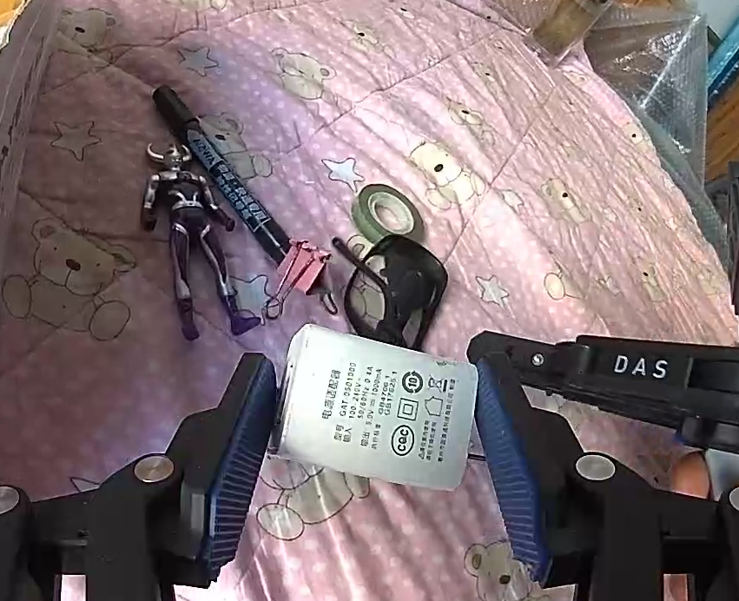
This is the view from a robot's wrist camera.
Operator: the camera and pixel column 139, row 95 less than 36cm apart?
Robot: Yes.
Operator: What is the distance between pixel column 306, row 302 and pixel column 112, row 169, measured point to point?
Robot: About 12.6cm.
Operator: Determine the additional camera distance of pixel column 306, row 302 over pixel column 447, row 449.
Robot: About 16.8cm.
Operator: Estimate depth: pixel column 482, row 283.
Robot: About 36.0cm.
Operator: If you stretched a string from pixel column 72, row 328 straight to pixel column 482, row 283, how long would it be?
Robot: About 25.8cm.
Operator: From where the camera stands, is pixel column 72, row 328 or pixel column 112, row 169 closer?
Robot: Pixel column 72, row 328.
